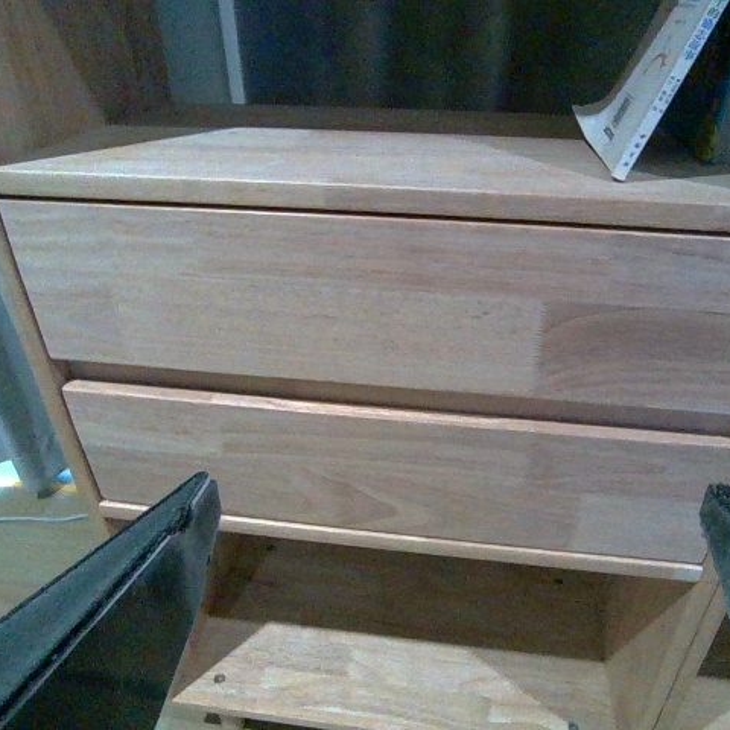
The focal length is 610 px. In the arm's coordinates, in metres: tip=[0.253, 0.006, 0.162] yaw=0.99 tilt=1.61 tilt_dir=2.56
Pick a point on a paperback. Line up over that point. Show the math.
Paperback: at (654, 82)
Spot straight below the gripper: (444, 657)
Offset right in the image ≈ 0.150 m
Offset up in the image ≈ 0.346 m
Image right, in the arm's axes = (cos(yaw), sin(yaw)) = (cos(0.99), sin(0.99)) = (0.549, 0.836)
Image up, in the arm's axes = (-sin(yaw), cos(yaw)) = (-0.836, 0.549)
Move = offset right * image right + offset up * image up = 0.150 * (0.549, 0.836) + 0.346 * (-0.836, 0.549) = (-0.207, 0.315) m
Goal = tip + move = (0.253, 0.006) + (-0.207, 0.315) = (0.046, 0.321) m
Length of the move = sqrt((-0.207)^2 + 0.315^2) = 0.377 m
Lined up before the move (within 0.02 m)? 0.377 >= 0.02, so no
